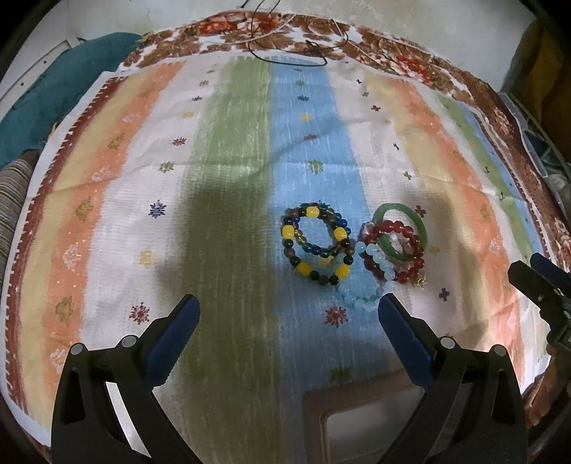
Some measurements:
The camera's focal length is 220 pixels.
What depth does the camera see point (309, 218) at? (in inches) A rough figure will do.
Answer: approximately 9 in
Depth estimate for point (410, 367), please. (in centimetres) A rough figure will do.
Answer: approximately 7 cm
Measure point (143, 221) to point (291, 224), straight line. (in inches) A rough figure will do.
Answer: approximately 7 in
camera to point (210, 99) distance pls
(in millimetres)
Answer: approximately 310 mm
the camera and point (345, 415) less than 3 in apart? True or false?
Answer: false
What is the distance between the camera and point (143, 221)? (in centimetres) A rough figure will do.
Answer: approximately 21 cm
